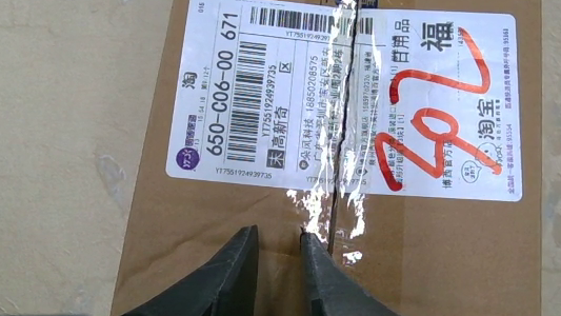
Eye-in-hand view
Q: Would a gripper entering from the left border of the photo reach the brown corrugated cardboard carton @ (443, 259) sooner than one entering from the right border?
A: no
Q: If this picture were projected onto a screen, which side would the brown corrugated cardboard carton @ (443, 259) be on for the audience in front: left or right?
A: right
